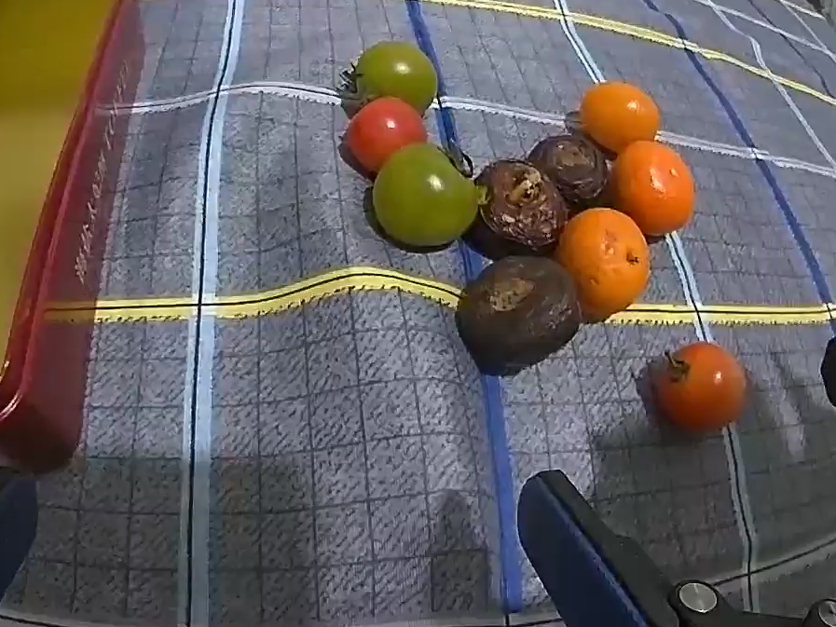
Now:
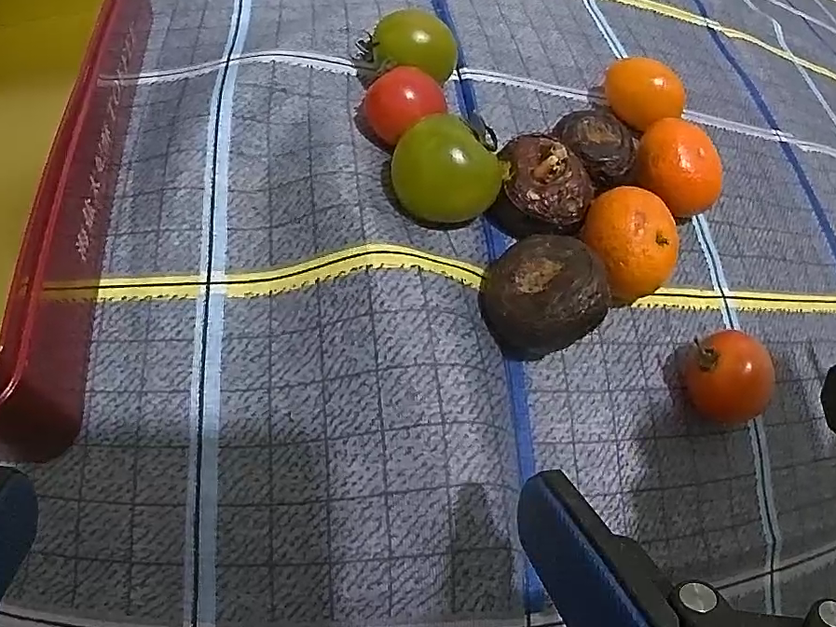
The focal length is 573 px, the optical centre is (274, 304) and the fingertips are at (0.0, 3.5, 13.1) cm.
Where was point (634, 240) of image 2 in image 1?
[604, 259]
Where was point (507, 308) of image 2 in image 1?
[482, 326]
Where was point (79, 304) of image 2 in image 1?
[78, 324]
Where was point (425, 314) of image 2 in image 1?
[404, 332]
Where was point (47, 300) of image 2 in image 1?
[48, 320]
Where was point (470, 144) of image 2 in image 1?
[447, 171]
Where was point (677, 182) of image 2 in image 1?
[649, 202]
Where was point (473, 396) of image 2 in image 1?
[450, 408]
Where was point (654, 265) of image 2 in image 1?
[625, 283]
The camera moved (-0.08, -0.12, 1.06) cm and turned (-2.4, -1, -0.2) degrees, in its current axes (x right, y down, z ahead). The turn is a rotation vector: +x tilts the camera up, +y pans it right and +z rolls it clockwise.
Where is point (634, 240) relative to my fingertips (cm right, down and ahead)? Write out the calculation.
Same point in image 1: (604, 259)
Lens distortion: too large to triangulate
Estimated depth ≈ 15.7 cm
Right of the camera ≈ 11.5 cm
Down from the camera ≈ -2.1 cm
Offset = (right, down, depth) - fingertips = (11.5, -2.1, 15.7) - (0.0, 3.5, 13.1) = (11.5, -5.6, 2.6) cm
Between the fingers? no
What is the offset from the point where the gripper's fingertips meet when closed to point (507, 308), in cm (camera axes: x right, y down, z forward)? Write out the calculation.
Same point in image 1: (482, 326)
Lens distortion: too large to triangulate
Estimated depth ≈ 16.1 cm
Right of the camera ≈ 6.9 cm
Down from the camera ≈ 0.1 cm
Offset = (right, down, depth) - fingertips = (6.9, 0.1, 16.1) - (0.0, 3.5, 13.1) = (6.9, -3.4, 3.0) cm
Between the fingers? no
